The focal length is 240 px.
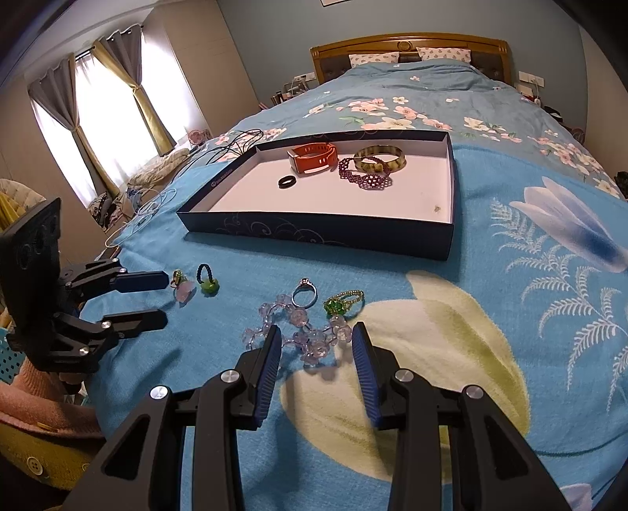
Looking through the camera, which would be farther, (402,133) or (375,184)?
(402,133)

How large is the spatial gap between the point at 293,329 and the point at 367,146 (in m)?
0.252

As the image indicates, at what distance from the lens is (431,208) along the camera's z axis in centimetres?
18.5

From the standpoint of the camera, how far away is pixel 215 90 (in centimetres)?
187.1

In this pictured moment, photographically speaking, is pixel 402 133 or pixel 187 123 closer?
pixel 402 133

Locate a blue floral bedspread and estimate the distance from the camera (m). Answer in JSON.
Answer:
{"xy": [491, 353], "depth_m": 0.100}

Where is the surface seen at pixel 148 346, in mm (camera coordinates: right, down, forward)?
(-150, 66, 172)

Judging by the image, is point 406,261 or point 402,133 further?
point 402,133

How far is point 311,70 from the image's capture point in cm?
182.3

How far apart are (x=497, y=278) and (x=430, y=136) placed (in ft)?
0.656

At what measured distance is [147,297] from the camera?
217 millimetres

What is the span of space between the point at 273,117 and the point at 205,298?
46.09 inches

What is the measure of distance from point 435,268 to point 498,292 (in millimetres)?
47

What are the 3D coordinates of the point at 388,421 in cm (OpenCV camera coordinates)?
(2.3, 4.7, 6.3)

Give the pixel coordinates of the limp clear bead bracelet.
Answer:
(302, 333)

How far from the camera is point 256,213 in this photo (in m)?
0.194

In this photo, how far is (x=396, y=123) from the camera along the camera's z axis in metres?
0.482

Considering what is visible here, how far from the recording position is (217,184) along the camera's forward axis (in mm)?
308

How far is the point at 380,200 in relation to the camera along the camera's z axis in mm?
210
